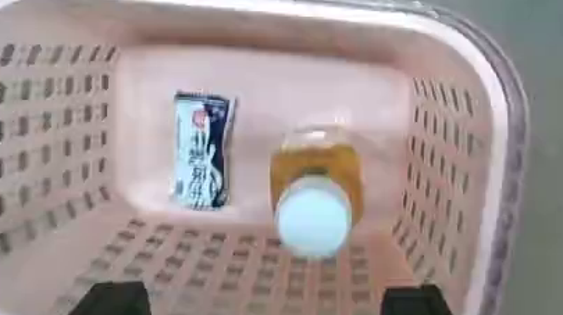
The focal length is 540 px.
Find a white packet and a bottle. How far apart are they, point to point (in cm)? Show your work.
White packet: at (200, 150), depth ≈ 41.8 cm
Bottle: at (313, 190), depth ≈ 27.7 cm
Difference in the image plane ≈ 8.7 cm
Depth difference = 41.8 − 27.7 = 14.1 cm
Total distance = √(difference in the image plane² + depth difference²) = √(8.7² + 14.1²) = 16.6 cm
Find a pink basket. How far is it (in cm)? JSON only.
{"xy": [38, 150], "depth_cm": 34.3}
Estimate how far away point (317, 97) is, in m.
0.43
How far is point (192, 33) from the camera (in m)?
0.41
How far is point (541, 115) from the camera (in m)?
0.42
